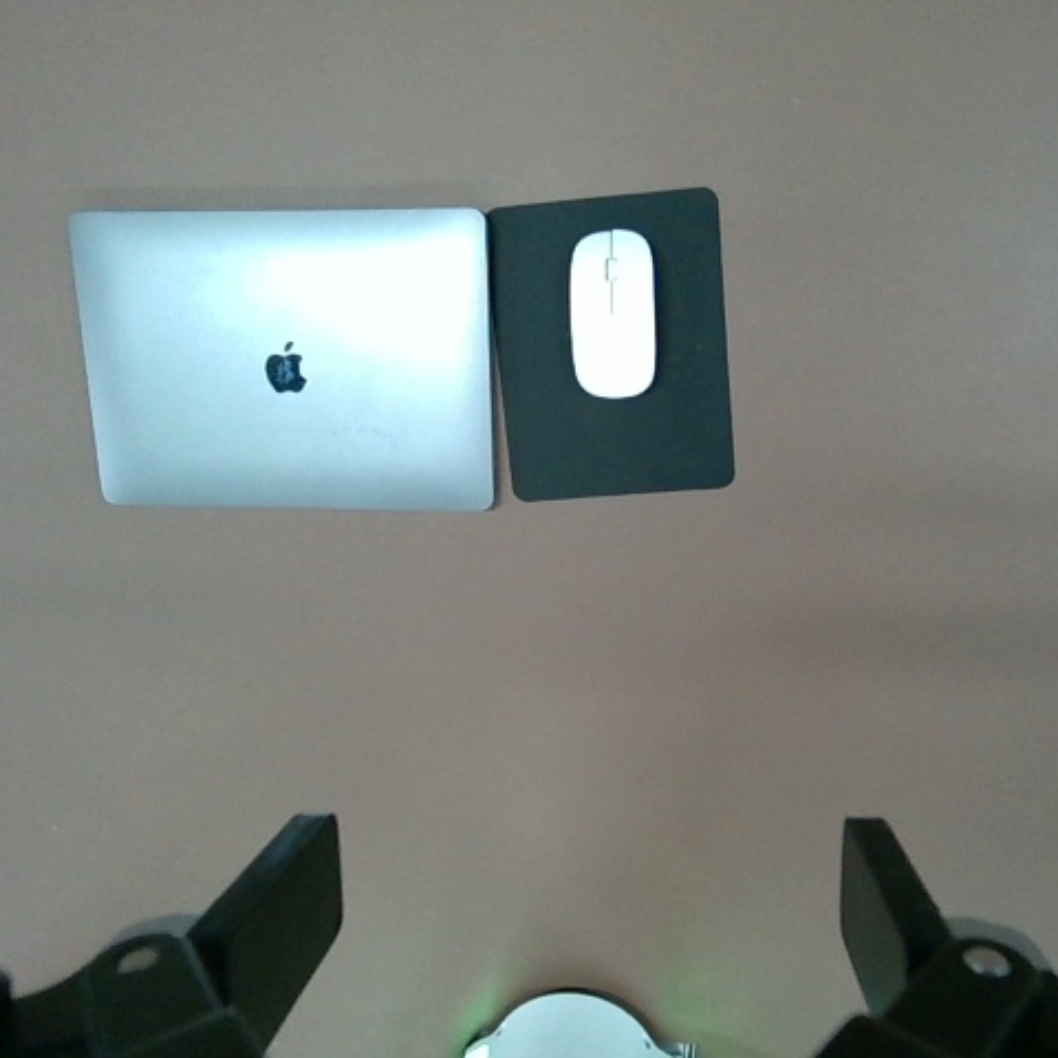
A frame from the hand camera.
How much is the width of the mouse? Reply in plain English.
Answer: A gripper closing on the mouse needs an opening of about 2.3 inches.
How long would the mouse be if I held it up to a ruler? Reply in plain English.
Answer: The maximum extent of the mouse is roughly 4.5 inches.
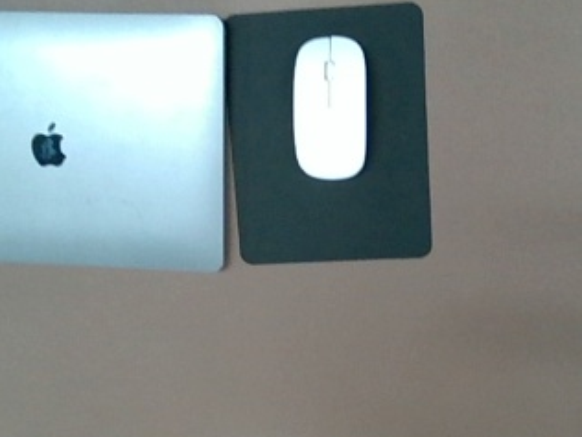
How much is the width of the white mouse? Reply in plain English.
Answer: A gripper closing on the white mouse needs an opening of about 2.3 inches.
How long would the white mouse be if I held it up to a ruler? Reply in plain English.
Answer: The maximum extent of the white mouse is roughly 4.5 inches.
